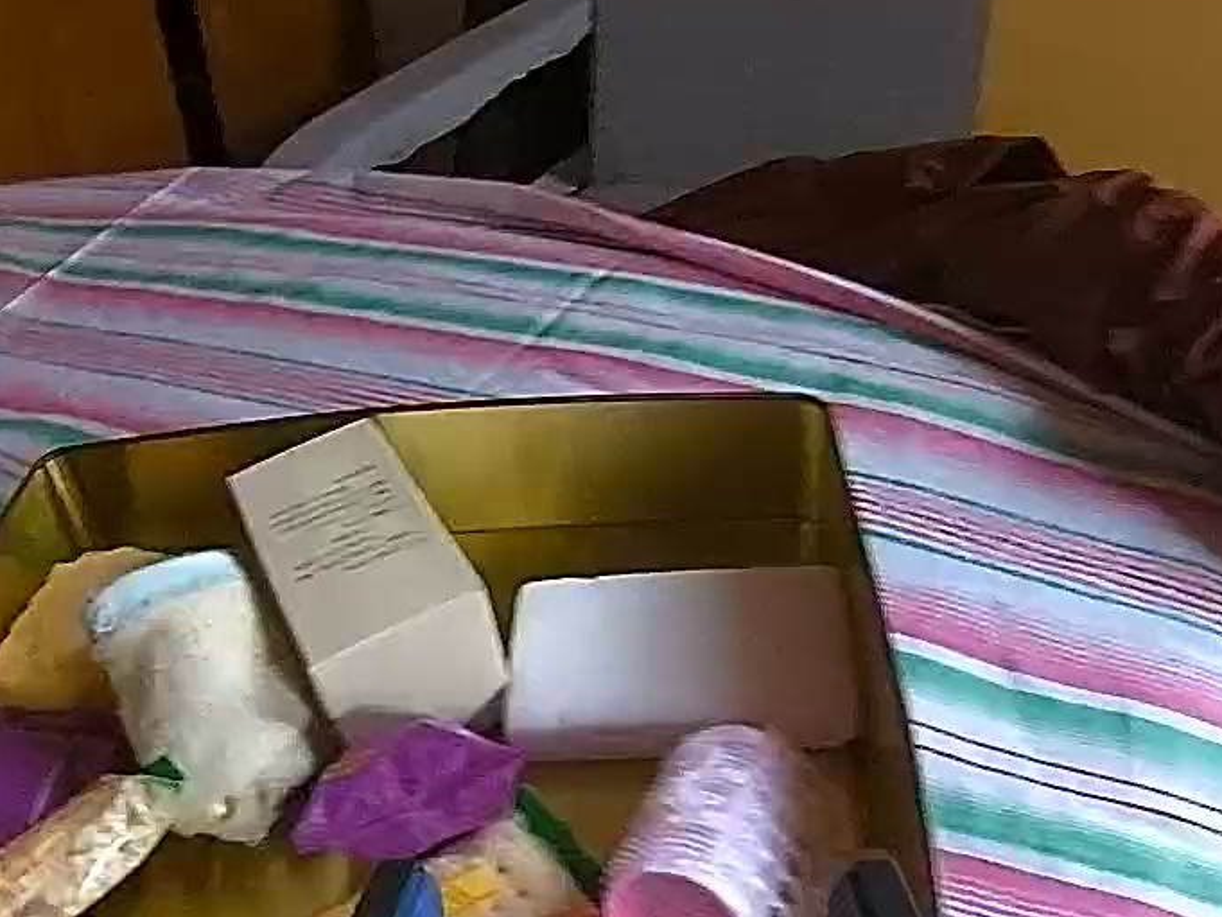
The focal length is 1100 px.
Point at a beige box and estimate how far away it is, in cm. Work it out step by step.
Pixel: (361, 571)
Edges: (285, 625), (461, 550)
Size in pixels = √((461 - 285)² + (625 - 550)²) = 191 px
True size ≈ 5.1 cm
Depth = focal length · true size / size in pixels = 1100 · 5.1 / 191 = 29.4 cm
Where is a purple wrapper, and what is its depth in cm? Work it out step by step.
Pixel: (404, 786)
Edges: (300, 804), (520, 776)
Size in pixels = √((520 - 300)² + (804 - 776)²) = 222 px
True size ≈ 5.3 cm
Depth = focal length · true size / size in pixels = 1100 · 5.3 / 222 = 26.3 cm
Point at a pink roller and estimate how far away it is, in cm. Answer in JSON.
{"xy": [720, 858], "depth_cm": 22.7}
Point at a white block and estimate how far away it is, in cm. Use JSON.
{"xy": [686, 659], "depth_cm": 30.4}
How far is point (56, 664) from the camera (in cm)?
29.8
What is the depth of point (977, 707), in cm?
31.1
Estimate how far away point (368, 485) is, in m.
0.317
